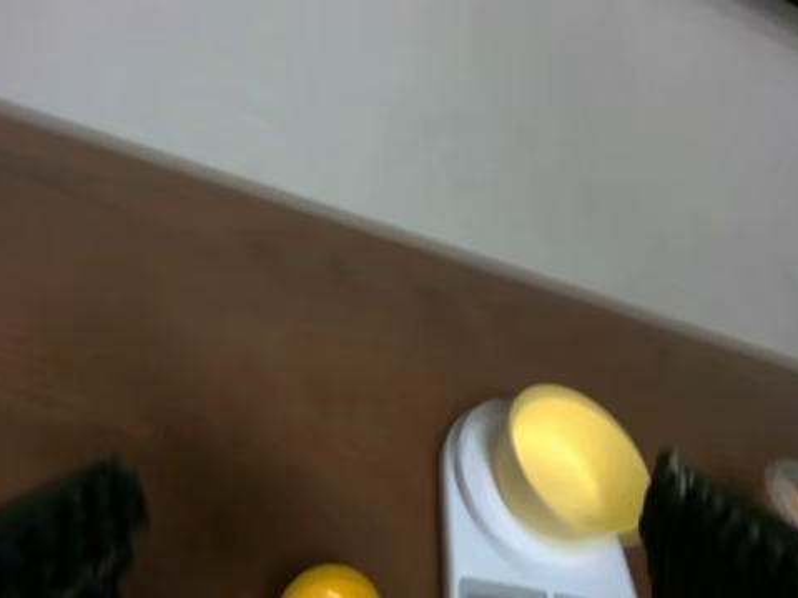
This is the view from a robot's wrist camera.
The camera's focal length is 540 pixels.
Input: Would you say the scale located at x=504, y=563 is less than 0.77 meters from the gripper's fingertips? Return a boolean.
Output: true
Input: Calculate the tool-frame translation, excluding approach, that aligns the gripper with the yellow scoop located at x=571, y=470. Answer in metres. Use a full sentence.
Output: The gripper should go 0.139 meters to the right and 0.242 meters down.
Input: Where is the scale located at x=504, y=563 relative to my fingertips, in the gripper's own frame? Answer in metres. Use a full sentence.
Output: Move the gripper 0.075 meters to the right, 0.260 meters down and 0.186 meters forward.
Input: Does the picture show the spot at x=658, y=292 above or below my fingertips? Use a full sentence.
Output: In the picture, the spot at x=658, y=292 is above the fingertips.
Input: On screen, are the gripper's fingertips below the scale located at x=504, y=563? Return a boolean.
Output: False.
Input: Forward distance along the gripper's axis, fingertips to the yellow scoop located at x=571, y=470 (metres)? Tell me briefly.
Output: Looks like 0.257 meters.
